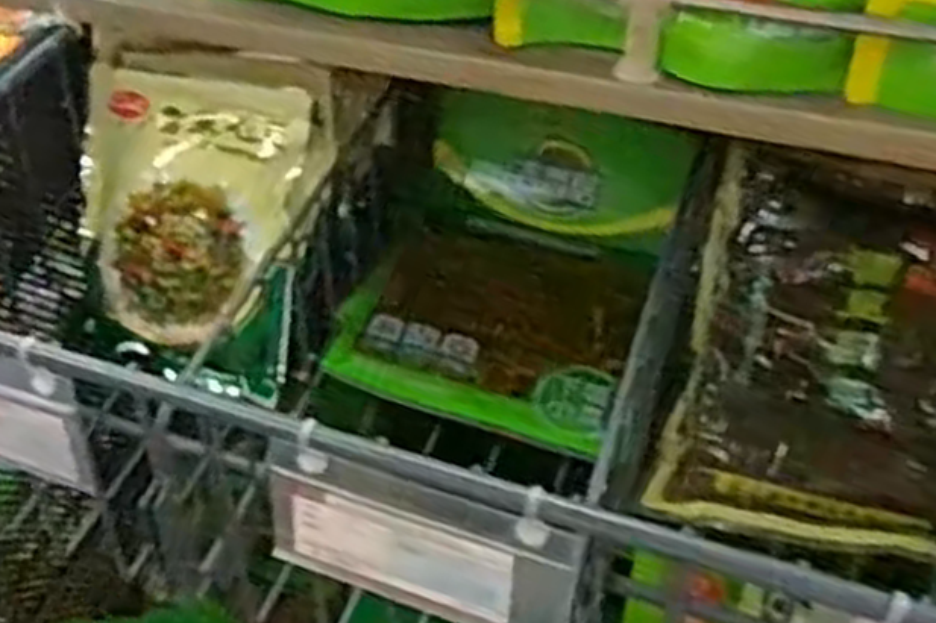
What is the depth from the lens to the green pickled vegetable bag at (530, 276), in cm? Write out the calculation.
Edges: (562, 110), (460, 425)
True size across the line of sight ≈ 16.3 cm
Apparent size = sqrt((562 - 460)^2 + (425 - 110)^2) = 331 px
Focal length ≈ 1170 px
Depth = focal length * true size / apparent size = 1170 * 16.3 / 331 = 57.6 cm
